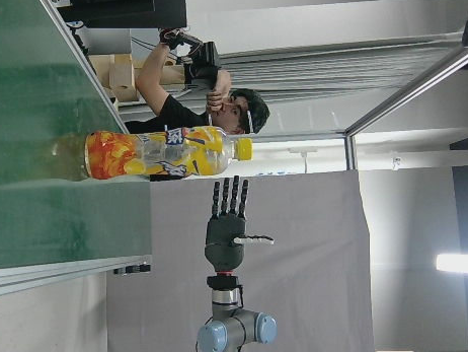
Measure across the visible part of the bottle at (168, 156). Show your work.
Physical span ≈ 6.2 cm
Edges: (167, 131), (169, 175)
Span in pixels = sqrt((169 - 167)^2 + (175 - 131)^2) = 44 px
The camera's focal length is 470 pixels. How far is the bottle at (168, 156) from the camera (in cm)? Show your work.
Depth = focal length * physical span / span in pixels = 470 * 6.2 / 44 = 66.2 cm
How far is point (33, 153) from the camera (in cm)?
42.2
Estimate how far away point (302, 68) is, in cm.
293.6
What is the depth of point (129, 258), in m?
0.97
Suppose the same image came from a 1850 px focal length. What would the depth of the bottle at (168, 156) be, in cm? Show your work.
Depth = focal length * physical span / span in pixels = 1850 * 6.2 / 44 = 260.7 cm
